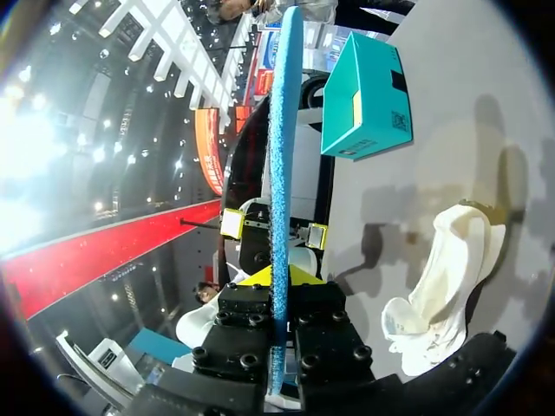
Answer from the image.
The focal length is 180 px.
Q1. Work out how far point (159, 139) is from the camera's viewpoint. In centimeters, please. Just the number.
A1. 464.7

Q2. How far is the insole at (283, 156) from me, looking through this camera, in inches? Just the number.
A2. 2.5

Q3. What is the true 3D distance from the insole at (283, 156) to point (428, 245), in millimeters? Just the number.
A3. 354

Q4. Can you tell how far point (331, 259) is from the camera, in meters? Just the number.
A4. 0.837

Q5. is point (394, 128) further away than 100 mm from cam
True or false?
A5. True.

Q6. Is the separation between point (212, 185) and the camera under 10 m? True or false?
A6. True.

